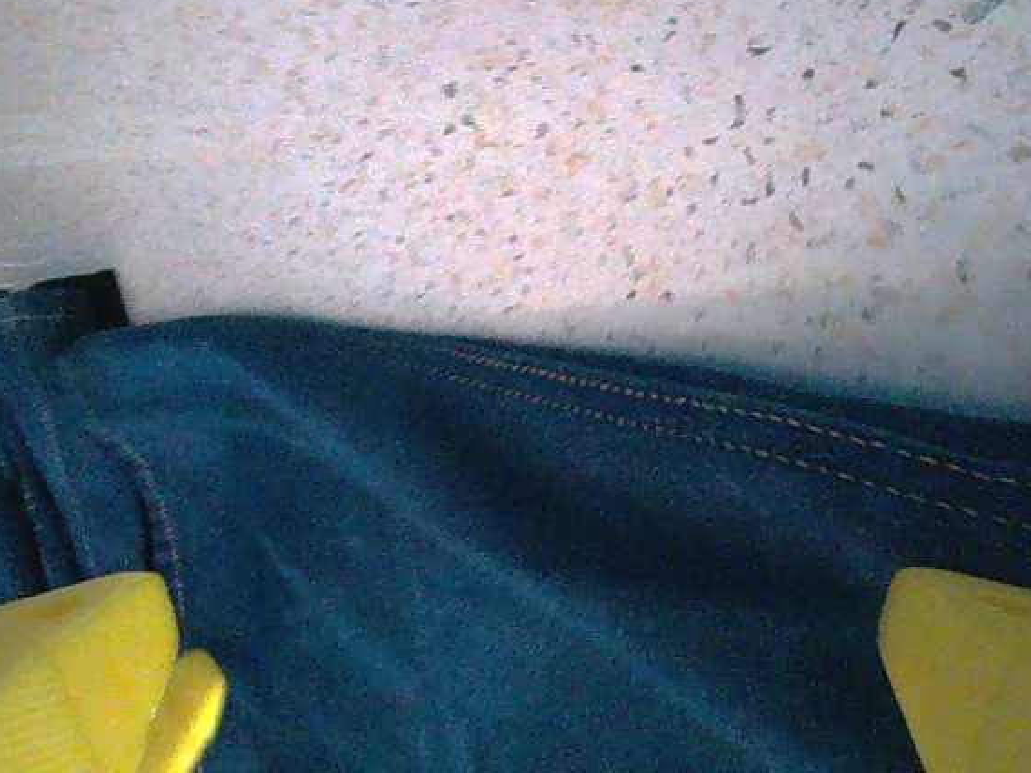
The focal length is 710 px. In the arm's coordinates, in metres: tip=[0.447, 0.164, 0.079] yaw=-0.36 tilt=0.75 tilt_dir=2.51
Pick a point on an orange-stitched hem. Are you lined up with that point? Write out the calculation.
Orange-stitched hem: pixel (748, 435)
Where the gripper would land if lowered straight down: (716, 473)
Error right in the image ≈ 0.004 m
Error up in the image ≈ 0.008 m
Image right, in the arm's axes = (cos(yaw), sin(yaw)) = (cos(-0.36), sin(-0.36)) = (0.936, -0.352)
Image up, in the arm's axes = (-sin(yaw), cos(yaw)) = (0.352, 0.936)
Move = error right × image right + error up × image up = 0.004 × (0.936, -0.352) + 0.008 × (0.352, 0.936) = (0.007, 0.006) m
Goal = tip + move = (0.447, 0.164) + (0.007, 0.006) = (0.454, 0.170) m
Length of the move = √(0.007² + 0.006²) = 0.009 m
Lined up (within 0.02 m)? 0.009 < 0.02, so yes
